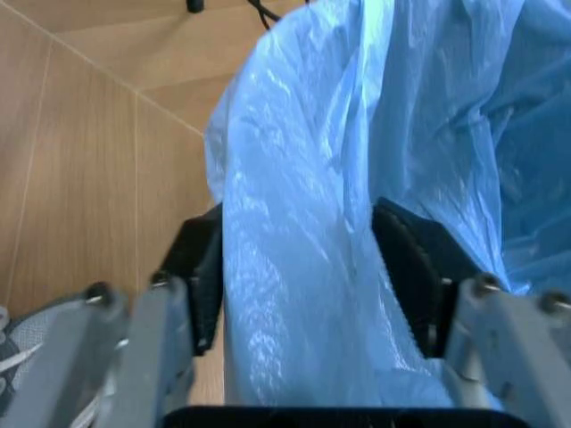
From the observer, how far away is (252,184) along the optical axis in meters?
0.112

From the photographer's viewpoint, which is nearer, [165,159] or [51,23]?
[165,159]

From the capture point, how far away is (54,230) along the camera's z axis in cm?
34.2

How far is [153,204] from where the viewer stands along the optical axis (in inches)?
14.27

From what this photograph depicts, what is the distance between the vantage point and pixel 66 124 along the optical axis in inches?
16.02

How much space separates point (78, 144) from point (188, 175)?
0.532 ft

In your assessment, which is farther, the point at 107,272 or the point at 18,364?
the point at 107,272

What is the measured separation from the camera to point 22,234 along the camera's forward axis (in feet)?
1.106

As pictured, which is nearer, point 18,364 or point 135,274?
point 18,364

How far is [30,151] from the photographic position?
0.385 metres

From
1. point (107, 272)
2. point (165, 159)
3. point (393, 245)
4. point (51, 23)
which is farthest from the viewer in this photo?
point (51, 23)

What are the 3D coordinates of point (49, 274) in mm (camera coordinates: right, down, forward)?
(-265, 50, 321)

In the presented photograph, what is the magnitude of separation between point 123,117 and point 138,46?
12.1cm

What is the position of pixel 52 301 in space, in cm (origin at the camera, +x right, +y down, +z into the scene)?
(-23.3, 6.5, 28.5)

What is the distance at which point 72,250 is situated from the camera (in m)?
0.334

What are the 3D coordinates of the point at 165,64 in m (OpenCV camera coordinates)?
(-0.192, -0.182, 0.463)

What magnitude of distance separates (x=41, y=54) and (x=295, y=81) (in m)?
0.539

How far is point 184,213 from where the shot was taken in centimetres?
35.9

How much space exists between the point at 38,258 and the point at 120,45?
0.290 metres

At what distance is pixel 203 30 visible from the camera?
1.637 ft

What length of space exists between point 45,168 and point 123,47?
0.197 metres

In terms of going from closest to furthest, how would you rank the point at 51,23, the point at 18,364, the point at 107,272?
the point at 18,364 < the point at 107,272 < the point at 51,23

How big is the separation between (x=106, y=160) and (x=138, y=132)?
0.051m
